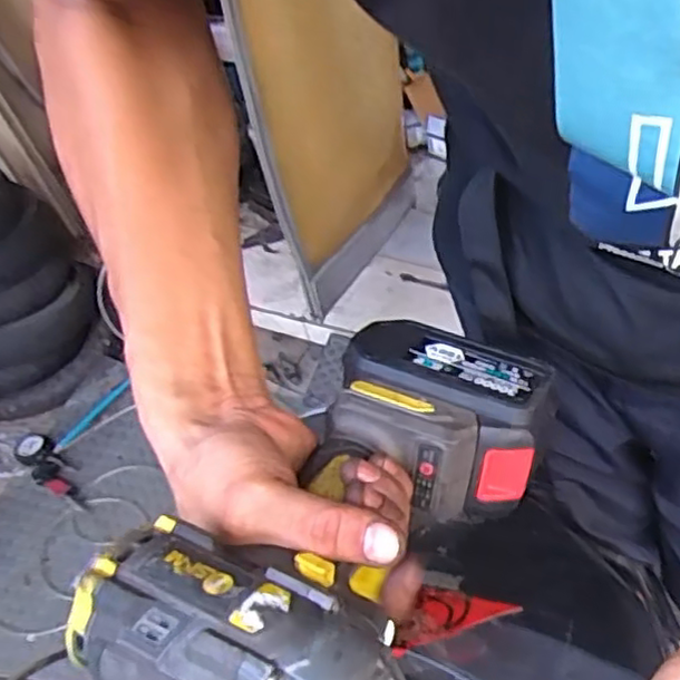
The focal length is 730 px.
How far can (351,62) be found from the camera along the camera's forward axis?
1.342m

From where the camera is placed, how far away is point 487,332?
52.2 centimetres

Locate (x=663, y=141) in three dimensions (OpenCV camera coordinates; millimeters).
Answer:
(119, -72, 262)

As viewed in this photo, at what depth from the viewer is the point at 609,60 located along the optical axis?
0.802ft

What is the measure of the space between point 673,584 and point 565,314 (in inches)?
14.75

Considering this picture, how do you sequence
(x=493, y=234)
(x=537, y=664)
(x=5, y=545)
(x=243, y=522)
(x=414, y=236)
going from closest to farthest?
(x=243, y=522), (x=537, y=664), (x=493, y=234), (x=5, y=545), (x=414, y=236)

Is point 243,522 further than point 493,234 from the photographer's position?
No

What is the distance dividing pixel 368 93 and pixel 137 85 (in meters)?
1.036

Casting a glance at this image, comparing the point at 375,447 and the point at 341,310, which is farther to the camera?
the point at 341,310

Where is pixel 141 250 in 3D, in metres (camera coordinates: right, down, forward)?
(-0.090, -0.038, 0.385)

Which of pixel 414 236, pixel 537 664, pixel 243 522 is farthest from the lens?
pixel 414 236

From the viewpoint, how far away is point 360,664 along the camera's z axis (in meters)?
0.238

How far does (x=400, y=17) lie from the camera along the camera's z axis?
0.306 m

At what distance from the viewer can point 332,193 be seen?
4.940 ft

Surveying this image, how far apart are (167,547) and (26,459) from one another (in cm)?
156.9

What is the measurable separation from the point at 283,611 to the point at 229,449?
0.087 metres

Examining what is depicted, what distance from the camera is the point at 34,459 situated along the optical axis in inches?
67.47

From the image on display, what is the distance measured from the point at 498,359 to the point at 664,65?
0.668 feet

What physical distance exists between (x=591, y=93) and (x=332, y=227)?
1.261 meters

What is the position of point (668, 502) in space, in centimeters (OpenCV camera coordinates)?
(30.2, 14.9, 61.2)

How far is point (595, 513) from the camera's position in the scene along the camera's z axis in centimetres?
65.3

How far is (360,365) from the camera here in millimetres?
407

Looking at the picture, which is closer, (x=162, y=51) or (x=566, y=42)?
(x=566, y=42)
